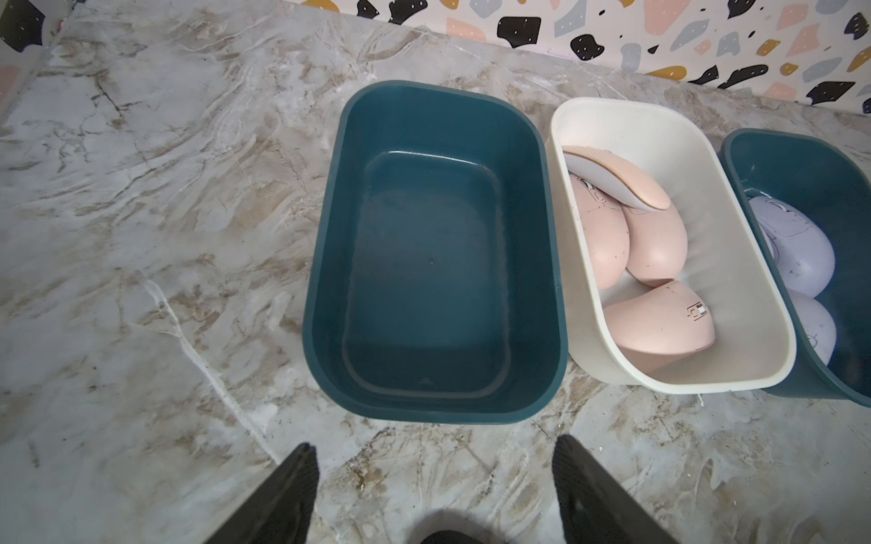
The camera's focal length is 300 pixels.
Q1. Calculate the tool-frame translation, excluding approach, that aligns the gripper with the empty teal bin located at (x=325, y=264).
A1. Move 6.7 centimetres to the left and 1.0 centimetres up to align with the empty teal bin located at (x=325, y=264).

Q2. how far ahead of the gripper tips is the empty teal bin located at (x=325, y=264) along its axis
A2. 11.6 centimetres from the fingertips.

